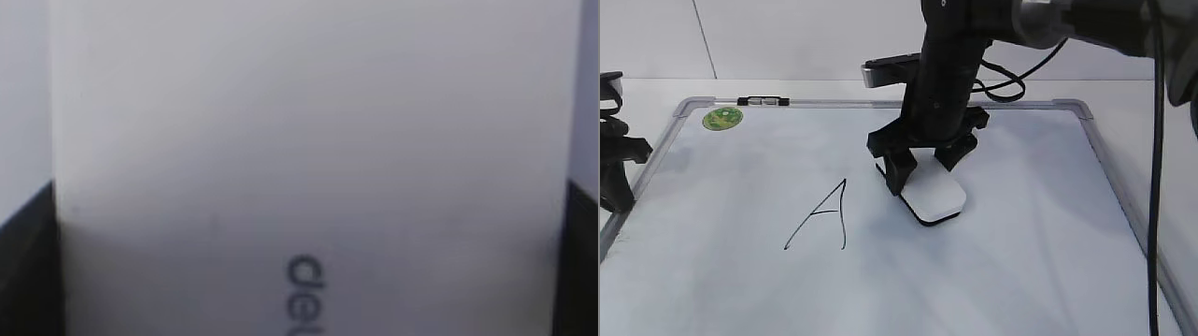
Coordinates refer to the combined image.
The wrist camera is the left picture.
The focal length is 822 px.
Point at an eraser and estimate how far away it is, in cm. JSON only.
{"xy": [316, 98], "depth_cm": 9.5}
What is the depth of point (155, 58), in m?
0.09
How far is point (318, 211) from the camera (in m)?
0.10
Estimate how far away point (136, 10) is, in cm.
9.3
